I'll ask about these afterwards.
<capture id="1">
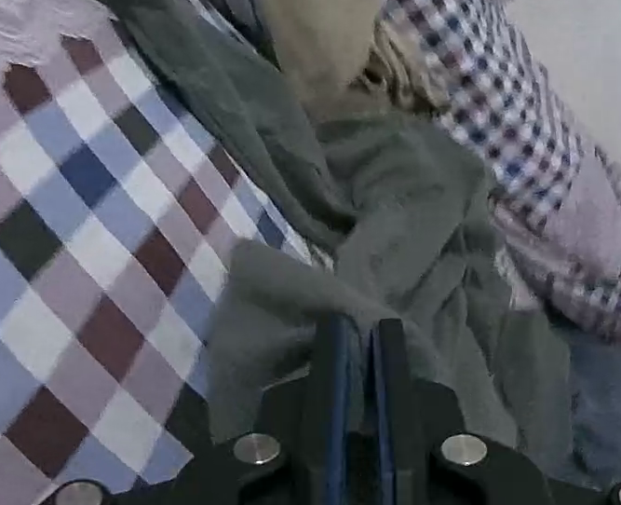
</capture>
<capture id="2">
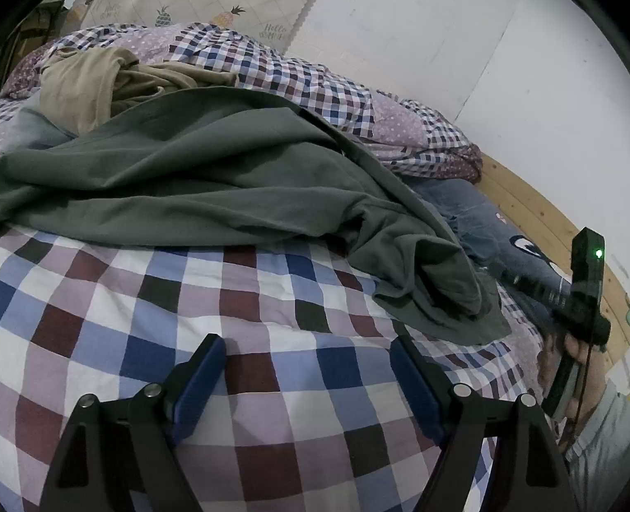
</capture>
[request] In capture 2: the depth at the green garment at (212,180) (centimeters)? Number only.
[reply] 19.4
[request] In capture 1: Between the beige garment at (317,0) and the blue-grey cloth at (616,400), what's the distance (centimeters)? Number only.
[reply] 108.0
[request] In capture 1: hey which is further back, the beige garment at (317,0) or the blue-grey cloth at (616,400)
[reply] blue-grey cloth
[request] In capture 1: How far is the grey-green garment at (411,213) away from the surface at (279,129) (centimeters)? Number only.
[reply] 15.6
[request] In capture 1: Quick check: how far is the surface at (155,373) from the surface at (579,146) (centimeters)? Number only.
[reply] 112.6
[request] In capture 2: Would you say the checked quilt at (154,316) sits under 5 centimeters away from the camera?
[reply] no
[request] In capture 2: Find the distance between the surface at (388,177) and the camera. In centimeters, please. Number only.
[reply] 24.7
